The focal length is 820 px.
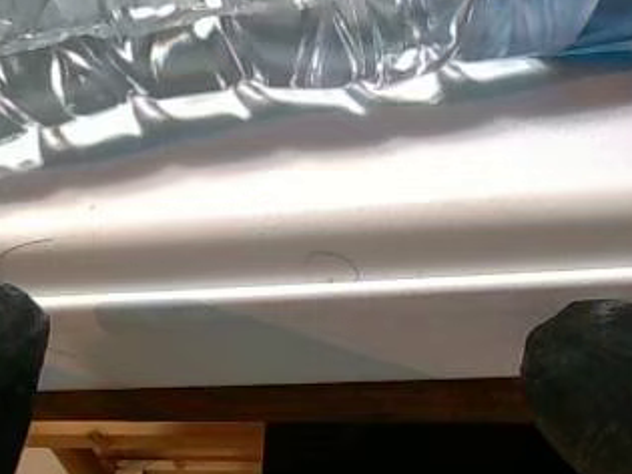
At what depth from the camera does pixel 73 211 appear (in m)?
0.12

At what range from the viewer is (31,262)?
0.12 m

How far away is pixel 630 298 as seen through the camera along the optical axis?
4.25 inches

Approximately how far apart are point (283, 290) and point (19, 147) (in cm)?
4.9

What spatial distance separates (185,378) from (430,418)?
4.0 cm

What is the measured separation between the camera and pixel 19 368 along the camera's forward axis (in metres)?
0.09

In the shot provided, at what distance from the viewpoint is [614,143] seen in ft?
0.37

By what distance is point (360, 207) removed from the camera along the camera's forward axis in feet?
0.38

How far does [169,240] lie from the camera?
12.0 centimetres

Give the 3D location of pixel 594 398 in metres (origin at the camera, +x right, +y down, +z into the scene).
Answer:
(0.030, 0.018, 0.092)

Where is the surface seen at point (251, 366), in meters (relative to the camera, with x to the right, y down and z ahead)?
(-0.011, 0.021, 0.132)

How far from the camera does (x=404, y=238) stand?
0.373 feet

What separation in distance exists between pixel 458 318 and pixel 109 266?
0.05 meters

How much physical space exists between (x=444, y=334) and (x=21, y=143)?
73 millimetres

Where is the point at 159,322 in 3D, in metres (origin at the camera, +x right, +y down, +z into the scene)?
(-0.025, 0.014, 0.127)

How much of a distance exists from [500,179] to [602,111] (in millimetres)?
19

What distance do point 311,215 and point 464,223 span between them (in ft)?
0.07

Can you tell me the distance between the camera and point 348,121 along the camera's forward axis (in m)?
0.13
